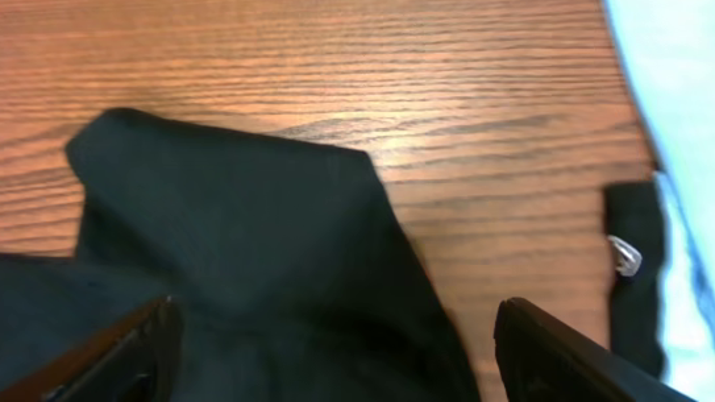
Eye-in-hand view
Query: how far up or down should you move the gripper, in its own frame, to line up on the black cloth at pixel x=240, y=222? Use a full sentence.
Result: The up/down move of the end effector in its own frame that lines it up with the black cloth at pixel x=240, y=222 is 5.5 centimetres down.
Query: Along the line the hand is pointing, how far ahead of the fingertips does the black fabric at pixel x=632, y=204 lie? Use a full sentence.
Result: In the gripper's forward direction, the gap from the tips to the black fabric at pixel x=632, y=204 measures 10.0 centimetres.
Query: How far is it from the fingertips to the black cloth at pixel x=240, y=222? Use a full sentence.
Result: The separation between the fingertips and the black cloth at pixel x=240, y=222 measures 14.9 centimetres.
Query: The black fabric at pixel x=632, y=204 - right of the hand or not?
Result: yes
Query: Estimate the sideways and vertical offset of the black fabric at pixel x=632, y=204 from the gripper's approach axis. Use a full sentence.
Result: To center the black fabric at pixel x=632, y=204 on the tool axis, the gripper moves 13.7 centimetres right and 2.8 centimetres down.
